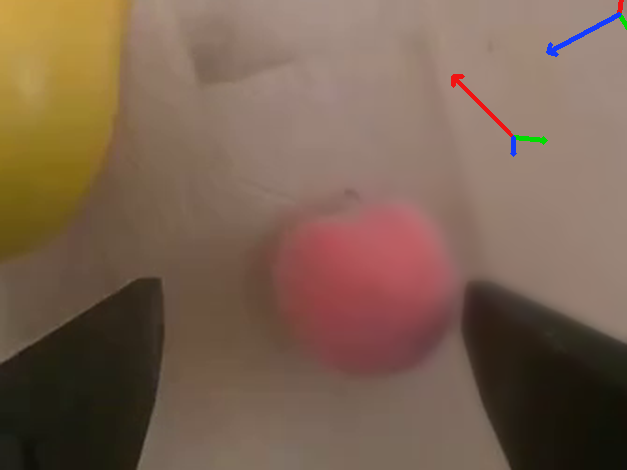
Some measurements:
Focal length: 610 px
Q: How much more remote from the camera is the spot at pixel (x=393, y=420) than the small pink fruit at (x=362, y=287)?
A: Estimated 2cm.
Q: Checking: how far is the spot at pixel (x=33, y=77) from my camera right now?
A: 8cm or so.
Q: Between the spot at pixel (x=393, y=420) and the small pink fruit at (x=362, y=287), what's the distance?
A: Just about 4cm.
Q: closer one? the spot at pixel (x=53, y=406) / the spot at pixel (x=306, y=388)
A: The nearer one is the spot at pixel (x=53, y=406).
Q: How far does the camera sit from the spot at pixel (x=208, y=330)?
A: Estimated at 12cm.
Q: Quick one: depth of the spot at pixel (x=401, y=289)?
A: Roughly 11cm.
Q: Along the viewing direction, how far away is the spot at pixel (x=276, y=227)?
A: Close to 13cm.
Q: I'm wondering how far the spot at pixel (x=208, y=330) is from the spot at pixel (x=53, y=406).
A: Estimated: 6cm.
